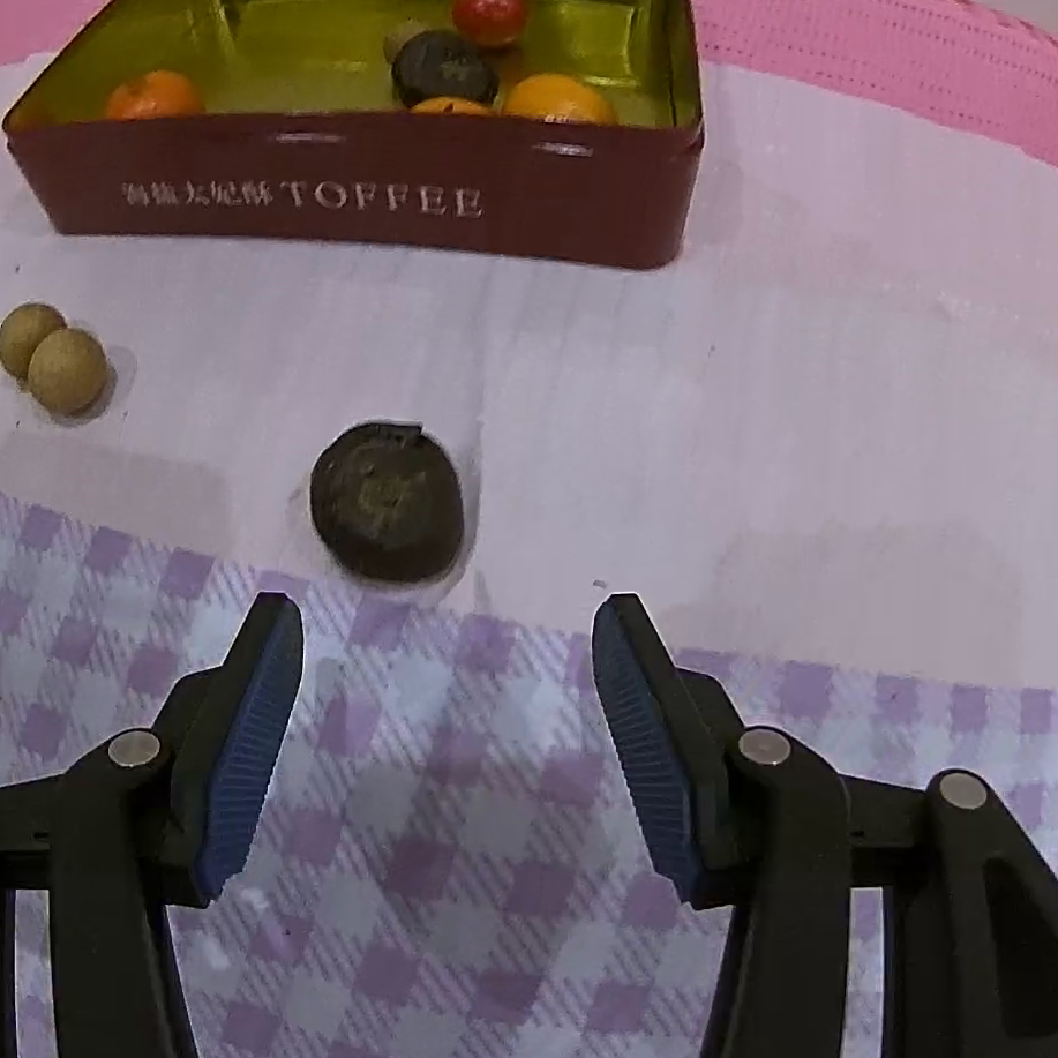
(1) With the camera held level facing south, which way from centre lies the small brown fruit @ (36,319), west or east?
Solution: east
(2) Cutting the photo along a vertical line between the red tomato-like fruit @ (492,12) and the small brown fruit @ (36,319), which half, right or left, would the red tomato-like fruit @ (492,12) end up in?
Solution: right
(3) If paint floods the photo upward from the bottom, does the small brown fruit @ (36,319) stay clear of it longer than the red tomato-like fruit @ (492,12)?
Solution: no
